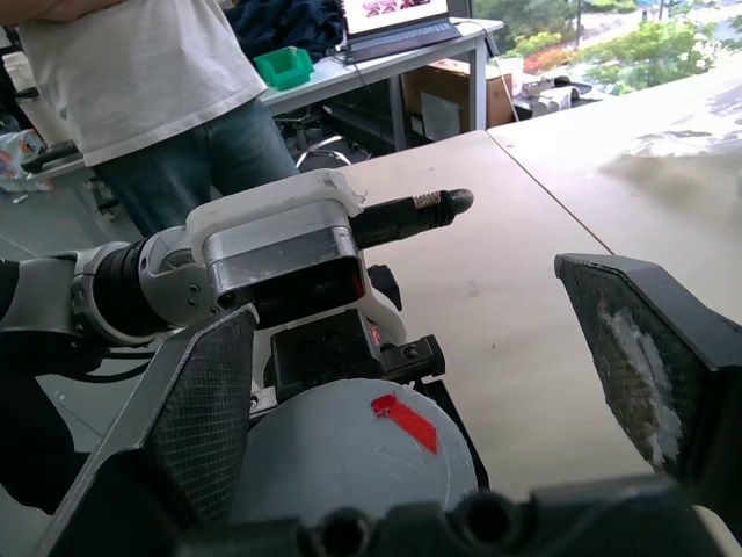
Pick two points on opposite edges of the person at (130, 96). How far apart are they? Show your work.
True size: about 39.4 cm
Opposite edges: (73, 130), (236, 36)
Apparent size = sqrt((236 - 73)^2 + (130 - 36)^2) = 188 px
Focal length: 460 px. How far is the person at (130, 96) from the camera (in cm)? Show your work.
Distance from the camera = focal length * true size / apparent size = 460 * 39.4 / 188 = 96.4 cm
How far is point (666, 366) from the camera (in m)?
0.065
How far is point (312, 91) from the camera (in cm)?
122.8
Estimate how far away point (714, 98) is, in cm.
47.7
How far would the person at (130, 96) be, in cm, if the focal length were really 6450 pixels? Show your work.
Distance from the camera = focal length * true size / apparent size = 6450 * 39.4 / 188 = 1351.8 cm
